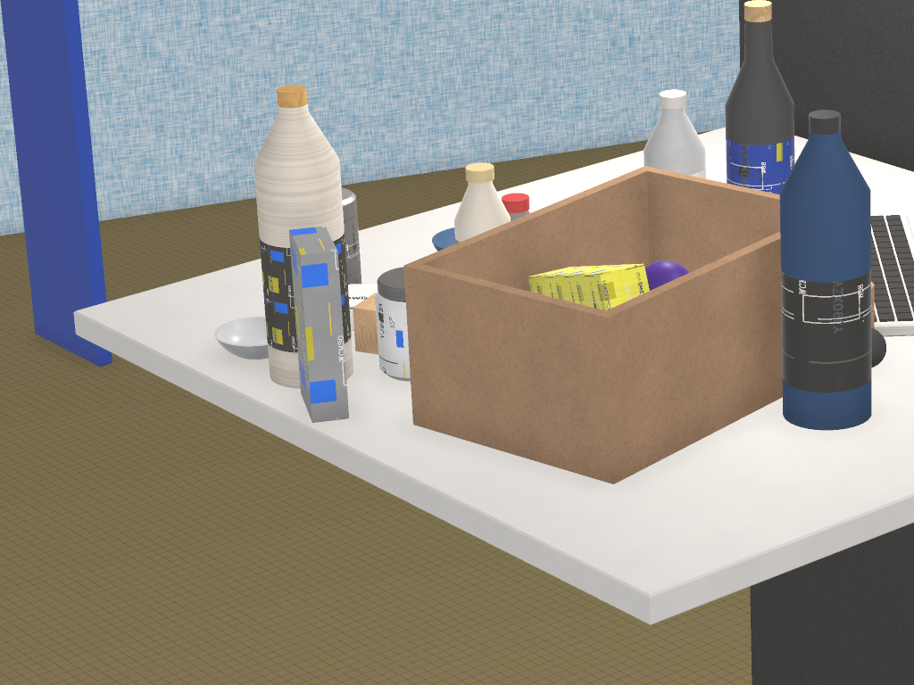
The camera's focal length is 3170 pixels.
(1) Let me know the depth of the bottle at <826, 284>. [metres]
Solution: Approx. 3.06 m.
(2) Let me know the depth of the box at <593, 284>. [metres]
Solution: Approx. 3.07 m.
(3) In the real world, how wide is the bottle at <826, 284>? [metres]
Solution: Approx. 0.09 m.
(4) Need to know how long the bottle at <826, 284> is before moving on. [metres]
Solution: Approx. 0.32 m.
